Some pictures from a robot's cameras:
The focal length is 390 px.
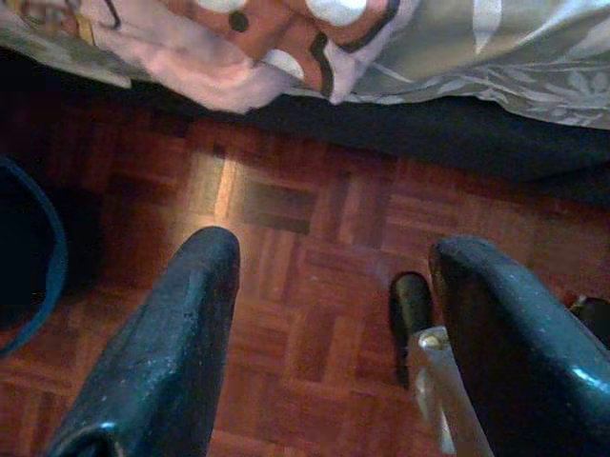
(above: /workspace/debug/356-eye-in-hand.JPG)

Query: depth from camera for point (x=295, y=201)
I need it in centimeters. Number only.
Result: 67.4
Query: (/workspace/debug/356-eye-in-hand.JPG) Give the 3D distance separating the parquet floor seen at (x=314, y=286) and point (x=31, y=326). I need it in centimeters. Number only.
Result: 41.6
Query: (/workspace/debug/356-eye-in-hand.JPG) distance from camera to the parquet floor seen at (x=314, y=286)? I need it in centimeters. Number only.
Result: 67.3
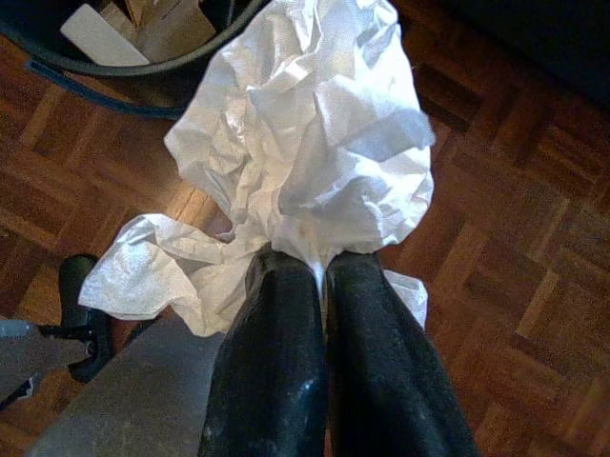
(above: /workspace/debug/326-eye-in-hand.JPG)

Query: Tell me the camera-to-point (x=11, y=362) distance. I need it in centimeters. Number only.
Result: 37.8
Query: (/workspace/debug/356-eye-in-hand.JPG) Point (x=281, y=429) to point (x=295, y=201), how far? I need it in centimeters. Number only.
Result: 40.9
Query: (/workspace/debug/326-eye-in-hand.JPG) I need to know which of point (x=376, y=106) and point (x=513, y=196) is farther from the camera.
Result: point (x=513, y=196)
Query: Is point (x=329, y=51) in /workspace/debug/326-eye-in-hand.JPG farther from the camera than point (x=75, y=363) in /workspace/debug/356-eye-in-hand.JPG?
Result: No.
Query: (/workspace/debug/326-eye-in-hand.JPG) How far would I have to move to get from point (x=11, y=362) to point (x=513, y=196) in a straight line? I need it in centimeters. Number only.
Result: 74.9
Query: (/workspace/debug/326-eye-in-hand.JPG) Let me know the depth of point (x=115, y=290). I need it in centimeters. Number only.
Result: 10.1
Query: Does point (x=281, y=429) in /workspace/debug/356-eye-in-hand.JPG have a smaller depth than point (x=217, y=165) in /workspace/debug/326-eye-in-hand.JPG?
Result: No.
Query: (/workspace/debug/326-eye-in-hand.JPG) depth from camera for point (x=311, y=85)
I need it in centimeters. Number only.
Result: 8.4
